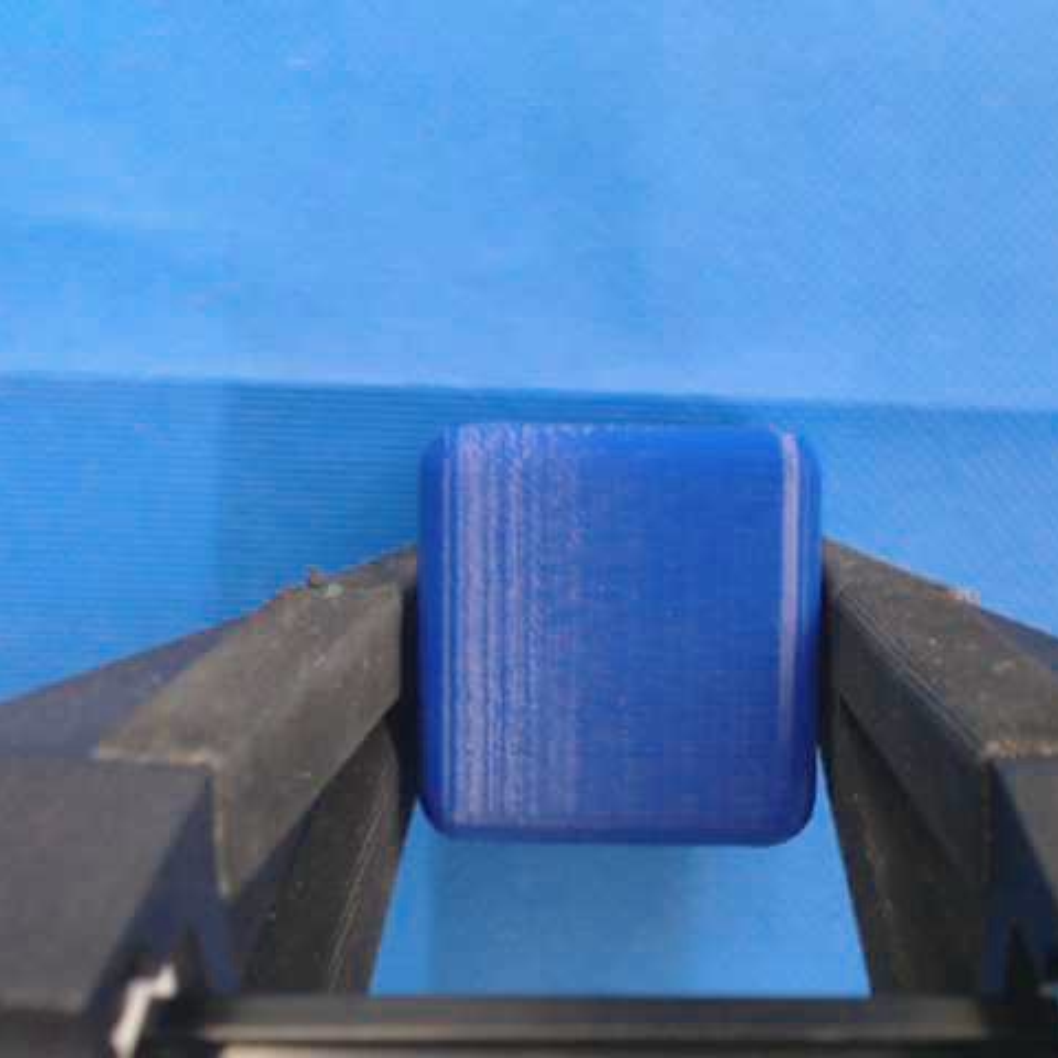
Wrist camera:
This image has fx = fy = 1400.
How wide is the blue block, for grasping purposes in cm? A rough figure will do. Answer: 4cm
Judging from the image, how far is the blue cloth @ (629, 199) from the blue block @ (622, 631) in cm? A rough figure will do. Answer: 6cm
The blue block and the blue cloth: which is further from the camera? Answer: the blue cloth
